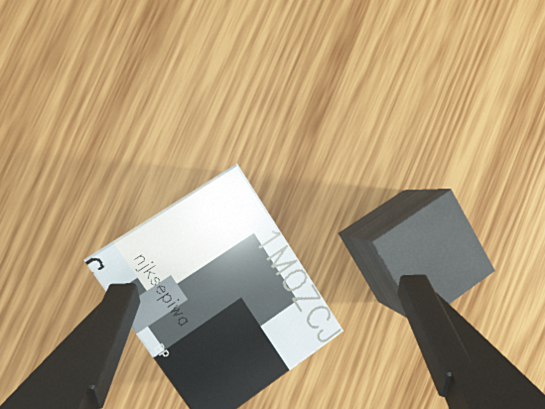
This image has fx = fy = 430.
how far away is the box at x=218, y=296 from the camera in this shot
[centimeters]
12.6cm

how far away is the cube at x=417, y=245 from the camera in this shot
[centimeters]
14.5cm

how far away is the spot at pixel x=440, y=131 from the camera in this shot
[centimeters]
18.3cm

